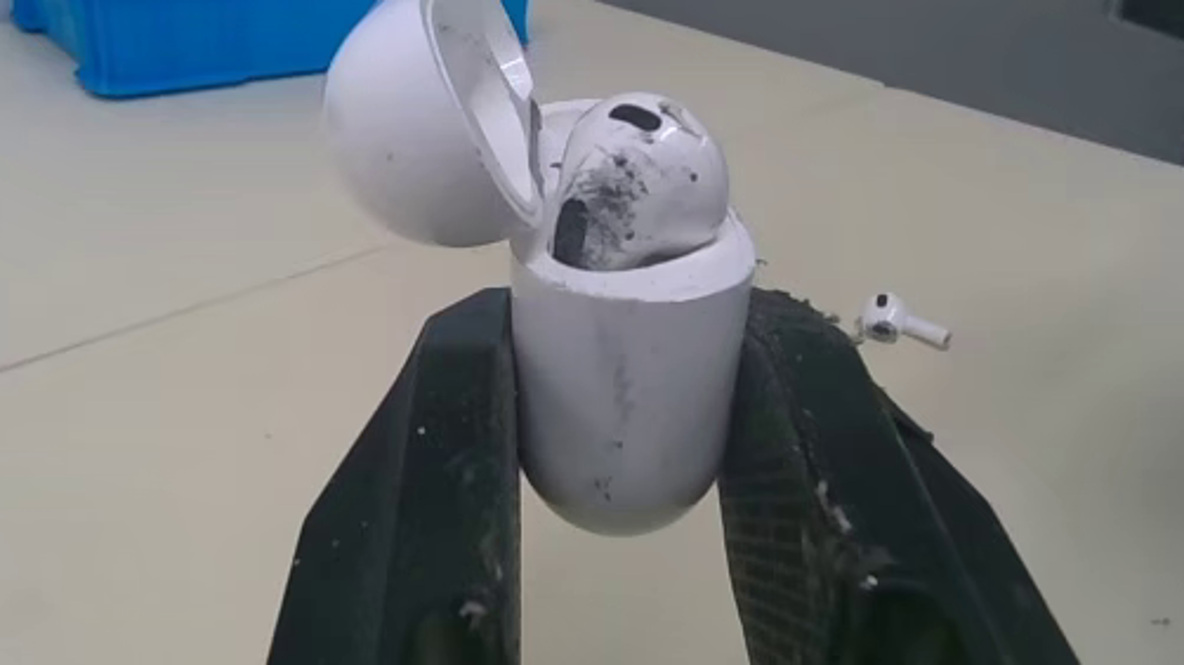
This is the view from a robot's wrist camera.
How wide does the earbud at [645, 199] measure? Tell me briefly.
I'd estimate 1.3 centimetres.
